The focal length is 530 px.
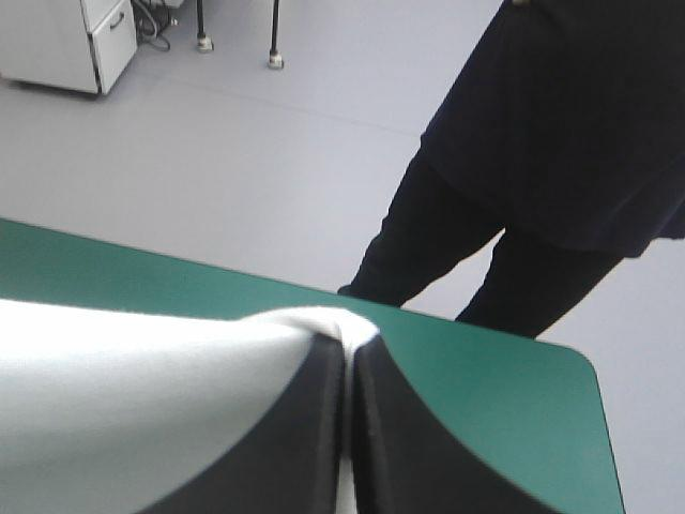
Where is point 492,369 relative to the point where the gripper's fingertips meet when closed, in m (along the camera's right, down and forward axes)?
(0.179, 0.132, 0.510)

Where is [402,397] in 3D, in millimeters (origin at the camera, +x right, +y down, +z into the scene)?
(10, 28, 89)

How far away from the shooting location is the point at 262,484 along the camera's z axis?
0.064 m

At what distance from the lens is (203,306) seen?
61.4 centimetres

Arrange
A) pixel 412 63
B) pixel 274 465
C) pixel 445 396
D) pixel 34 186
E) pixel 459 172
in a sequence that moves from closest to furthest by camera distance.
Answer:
pixel 274 465 → pixel 445 396 → pixel 459 172 → pixel 34 186 → pixel 412 63

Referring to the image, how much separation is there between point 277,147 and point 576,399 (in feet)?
5.551

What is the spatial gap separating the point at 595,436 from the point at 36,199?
5.723ft

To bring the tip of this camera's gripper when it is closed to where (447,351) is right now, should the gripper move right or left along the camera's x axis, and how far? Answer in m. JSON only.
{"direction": "right", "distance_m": 0.127}

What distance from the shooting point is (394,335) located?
0.642 meters

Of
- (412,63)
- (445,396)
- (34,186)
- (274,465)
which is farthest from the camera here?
(412,63)

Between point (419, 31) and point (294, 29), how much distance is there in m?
0.749

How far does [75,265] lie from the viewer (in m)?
0.626

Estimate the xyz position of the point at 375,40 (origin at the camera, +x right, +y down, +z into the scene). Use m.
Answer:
(0.186, -1.063, 2.940)

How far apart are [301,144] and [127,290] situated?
1621 millimetres

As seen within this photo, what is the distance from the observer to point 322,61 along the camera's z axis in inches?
105.56

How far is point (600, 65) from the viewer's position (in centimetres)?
60.2

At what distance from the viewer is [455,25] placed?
3260 millimetres

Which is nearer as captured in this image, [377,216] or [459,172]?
[459,172]

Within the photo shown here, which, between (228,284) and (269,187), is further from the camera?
(269,187)

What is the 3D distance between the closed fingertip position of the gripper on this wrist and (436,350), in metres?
0.539

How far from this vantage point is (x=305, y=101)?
7.873 ft

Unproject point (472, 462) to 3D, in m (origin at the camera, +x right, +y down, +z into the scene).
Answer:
(0.018, 0.031, 0.072)

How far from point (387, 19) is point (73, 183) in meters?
2.105

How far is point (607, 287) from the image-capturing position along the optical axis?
6.247ft

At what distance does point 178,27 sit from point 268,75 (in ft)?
1.912

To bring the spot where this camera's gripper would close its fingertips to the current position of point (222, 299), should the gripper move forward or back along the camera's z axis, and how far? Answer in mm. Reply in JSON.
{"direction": "forward", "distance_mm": 502}

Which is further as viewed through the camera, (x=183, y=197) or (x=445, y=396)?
(x=183, y=197)
